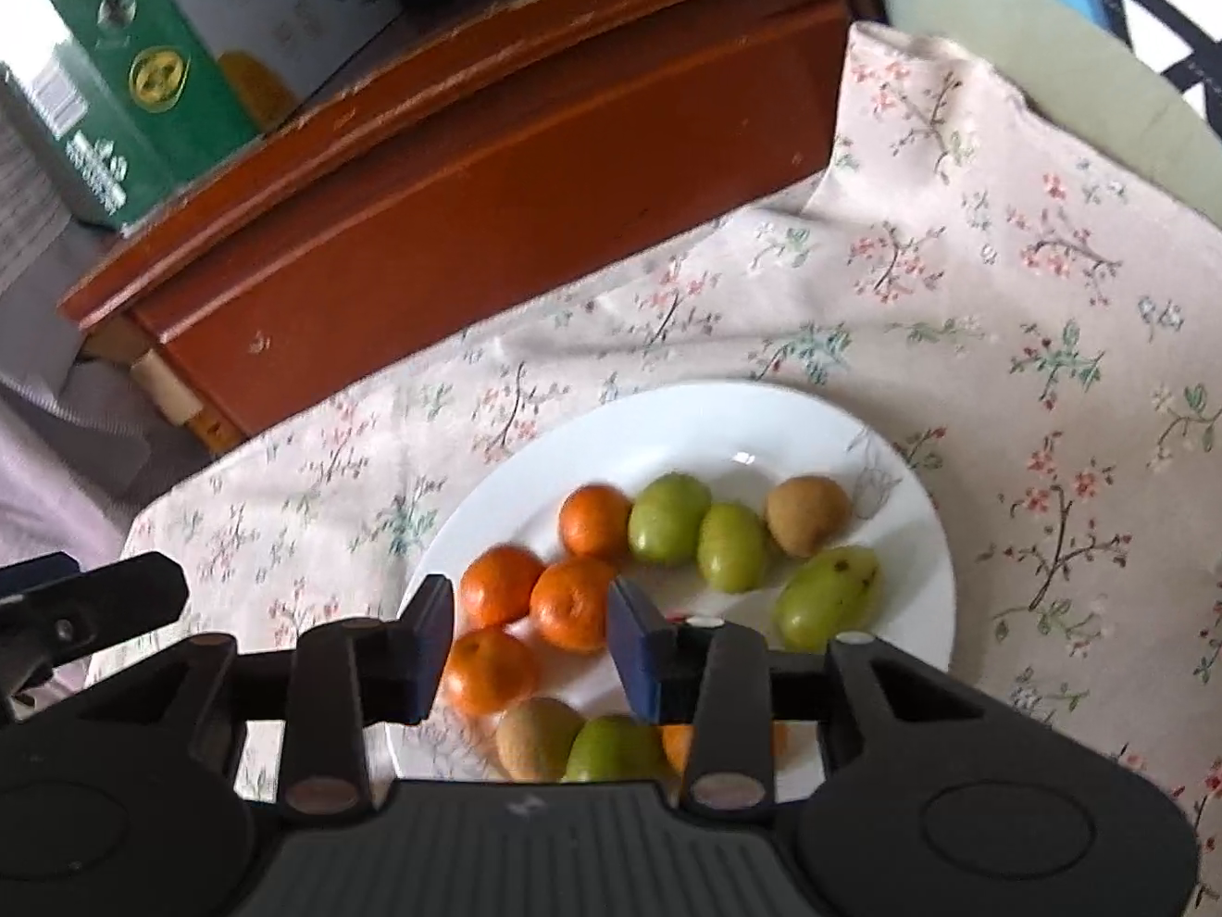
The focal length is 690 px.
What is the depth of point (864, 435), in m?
0.227
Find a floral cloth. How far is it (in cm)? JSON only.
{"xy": [1054, 340], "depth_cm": 21.5}
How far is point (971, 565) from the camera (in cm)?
19.1
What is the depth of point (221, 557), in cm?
39.6
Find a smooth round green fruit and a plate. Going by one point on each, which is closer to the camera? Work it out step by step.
Smooth round green fruit: pixel (730, 536), depth ≈ 21.7 cm
Plate: pixel (741, 436), depth ≈ 26.0 cm
Depths: 21.7 < 26.0
Answer: smooth round green fruit
